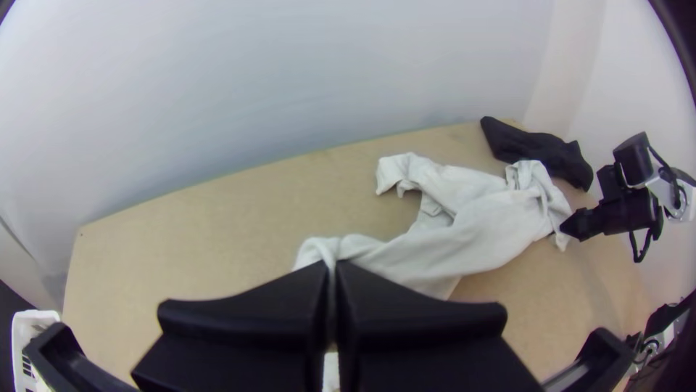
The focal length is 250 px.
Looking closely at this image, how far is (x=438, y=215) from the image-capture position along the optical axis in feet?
1.15

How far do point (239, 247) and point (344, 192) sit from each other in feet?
0.60

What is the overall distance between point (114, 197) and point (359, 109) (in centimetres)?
55.6

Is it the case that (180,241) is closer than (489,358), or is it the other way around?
(489,358)

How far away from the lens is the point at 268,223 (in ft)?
1.19

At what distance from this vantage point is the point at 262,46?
0.34 meters

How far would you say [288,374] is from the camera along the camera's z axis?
3.4 centimetres

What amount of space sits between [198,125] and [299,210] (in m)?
0.24

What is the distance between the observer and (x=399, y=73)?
1.488ft

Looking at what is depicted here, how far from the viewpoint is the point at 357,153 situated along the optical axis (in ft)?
1.52

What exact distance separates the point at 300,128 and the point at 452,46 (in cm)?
39.6

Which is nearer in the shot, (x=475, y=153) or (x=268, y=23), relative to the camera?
(x=268, y=23)

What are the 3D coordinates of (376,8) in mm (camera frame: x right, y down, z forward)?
(81, -338, 339)

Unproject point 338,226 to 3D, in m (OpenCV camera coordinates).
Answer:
(0.011, 0.037, 0.356)

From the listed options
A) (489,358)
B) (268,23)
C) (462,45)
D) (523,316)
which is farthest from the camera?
(462,45)

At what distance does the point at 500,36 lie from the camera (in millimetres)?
444

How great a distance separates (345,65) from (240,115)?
210mm

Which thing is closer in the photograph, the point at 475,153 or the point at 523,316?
the point at 523,316

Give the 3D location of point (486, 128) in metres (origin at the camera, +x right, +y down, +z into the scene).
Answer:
(0.371, -0.171, 0.496)

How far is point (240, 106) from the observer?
394mm

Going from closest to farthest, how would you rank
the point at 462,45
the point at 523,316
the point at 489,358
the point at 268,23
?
the point at 489,358, the point at 523,316, the point at 268,23, the point at 462,45

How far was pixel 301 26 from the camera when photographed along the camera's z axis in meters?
0.33

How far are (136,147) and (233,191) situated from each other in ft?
0.70
